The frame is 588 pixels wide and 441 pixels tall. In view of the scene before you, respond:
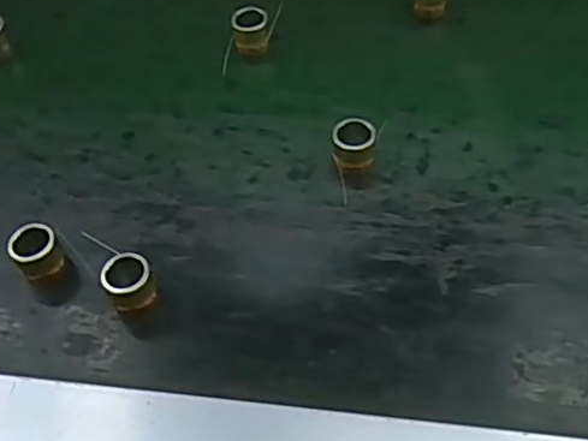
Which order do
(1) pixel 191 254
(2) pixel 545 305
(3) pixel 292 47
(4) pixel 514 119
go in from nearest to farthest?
(2) pixel 545 305, (1) pixel 191 254, (4) pixel 514 119, (3) pixel 292 47

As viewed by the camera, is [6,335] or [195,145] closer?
[6,335]

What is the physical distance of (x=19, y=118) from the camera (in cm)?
35.9

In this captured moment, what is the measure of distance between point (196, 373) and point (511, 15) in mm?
265

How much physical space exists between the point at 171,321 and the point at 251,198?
0.071 metres

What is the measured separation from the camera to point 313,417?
25.0 centimetres

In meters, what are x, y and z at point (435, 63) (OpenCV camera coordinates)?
(0.076, -0.084, 0.363)

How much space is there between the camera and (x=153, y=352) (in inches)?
10.80

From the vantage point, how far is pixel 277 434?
246mm

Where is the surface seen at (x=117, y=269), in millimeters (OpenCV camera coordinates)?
(-72, 20, 276)

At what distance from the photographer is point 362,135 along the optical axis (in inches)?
12.35

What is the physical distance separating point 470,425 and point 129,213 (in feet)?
0.580

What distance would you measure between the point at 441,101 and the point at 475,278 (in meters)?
0.106

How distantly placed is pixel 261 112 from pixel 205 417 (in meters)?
0.166

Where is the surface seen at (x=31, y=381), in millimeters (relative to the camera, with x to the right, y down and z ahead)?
(-101, 62, 258)

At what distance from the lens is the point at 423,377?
10.20 inches

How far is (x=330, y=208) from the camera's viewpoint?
1.032 feet

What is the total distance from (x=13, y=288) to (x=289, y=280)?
11.9 cm

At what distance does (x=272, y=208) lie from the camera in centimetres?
31.6

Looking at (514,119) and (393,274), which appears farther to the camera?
(514,119)

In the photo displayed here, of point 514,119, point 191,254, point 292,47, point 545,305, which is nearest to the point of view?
point 545,305

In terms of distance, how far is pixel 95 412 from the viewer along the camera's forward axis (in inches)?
10.01

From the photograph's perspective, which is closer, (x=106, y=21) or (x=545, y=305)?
(x=545, y=305)
